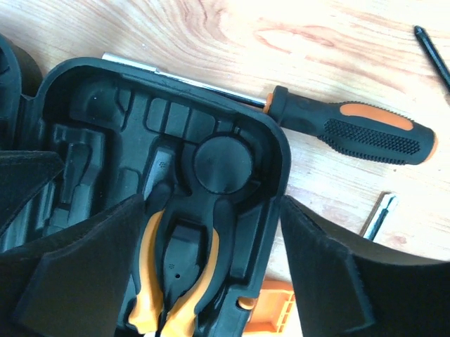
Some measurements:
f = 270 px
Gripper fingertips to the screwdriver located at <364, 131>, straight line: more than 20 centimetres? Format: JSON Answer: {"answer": false}
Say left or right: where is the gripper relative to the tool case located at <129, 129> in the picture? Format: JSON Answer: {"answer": "right"}
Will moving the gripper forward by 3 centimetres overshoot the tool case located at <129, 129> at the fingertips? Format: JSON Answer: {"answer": false}
